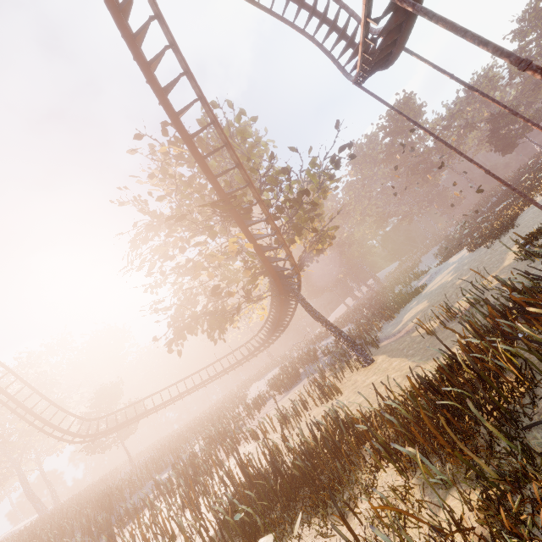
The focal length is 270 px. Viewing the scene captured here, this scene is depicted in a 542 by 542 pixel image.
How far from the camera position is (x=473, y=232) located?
95.6 ft

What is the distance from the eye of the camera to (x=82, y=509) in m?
22.6

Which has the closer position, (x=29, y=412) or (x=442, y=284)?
(x=442, y=284)

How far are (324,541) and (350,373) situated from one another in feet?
36.8

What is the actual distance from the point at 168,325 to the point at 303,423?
994 centimetres

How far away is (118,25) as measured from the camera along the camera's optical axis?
9.51m

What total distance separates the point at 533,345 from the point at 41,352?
80.0 m

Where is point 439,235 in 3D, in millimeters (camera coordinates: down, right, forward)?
(-7688, 36958, 59281)

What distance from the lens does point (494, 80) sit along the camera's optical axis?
55.5 meters

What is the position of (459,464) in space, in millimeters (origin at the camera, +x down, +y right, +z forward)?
(3830, 3729, 5363)

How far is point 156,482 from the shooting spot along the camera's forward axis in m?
17.1

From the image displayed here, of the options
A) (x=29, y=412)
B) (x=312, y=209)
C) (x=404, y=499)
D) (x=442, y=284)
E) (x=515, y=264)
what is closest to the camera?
(x=404, y=499)

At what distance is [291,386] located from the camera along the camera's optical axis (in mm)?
22203

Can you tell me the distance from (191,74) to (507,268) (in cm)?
1604

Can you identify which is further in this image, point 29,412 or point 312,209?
point 29,412

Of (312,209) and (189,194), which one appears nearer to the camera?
(189,194)

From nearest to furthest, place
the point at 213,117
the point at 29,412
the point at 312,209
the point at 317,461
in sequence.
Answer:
the point at 317,461
the point at 213,117
the point at 312,209
the point at 29,412

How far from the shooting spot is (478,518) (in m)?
3.73

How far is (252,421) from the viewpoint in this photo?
65.3 feet

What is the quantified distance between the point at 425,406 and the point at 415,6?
10076 millimetres

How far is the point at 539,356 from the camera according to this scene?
535cm

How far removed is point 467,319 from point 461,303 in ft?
15.9

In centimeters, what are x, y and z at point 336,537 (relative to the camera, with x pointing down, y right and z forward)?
(607, 150, 618)
